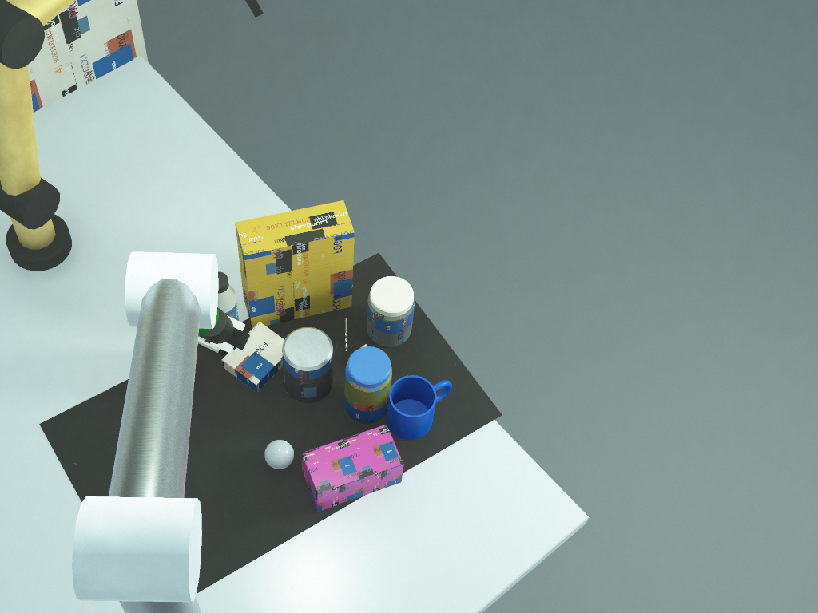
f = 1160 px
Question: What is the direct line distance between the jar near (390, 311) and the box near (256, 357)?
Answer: 22 centimeters

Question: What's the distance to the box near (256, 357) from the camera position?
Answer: 178 centimeters

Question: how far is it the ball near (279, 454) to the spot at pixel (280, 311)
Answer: 25 centimeters

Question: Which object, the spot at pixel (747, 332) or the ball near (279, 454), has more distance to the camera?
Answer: the spot at pixel (747, 332)

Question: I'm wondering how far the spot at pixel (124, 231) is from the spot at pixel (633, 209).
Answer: 133 centimeters

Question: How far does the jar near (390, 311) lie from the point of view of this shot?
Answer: 174 centimeters

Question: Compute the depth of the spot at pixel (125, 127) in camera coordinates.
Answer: 203 centimeters

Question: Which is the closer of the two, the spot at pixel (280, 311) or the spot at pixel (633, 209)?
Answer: the spot at pixel (280, 311)

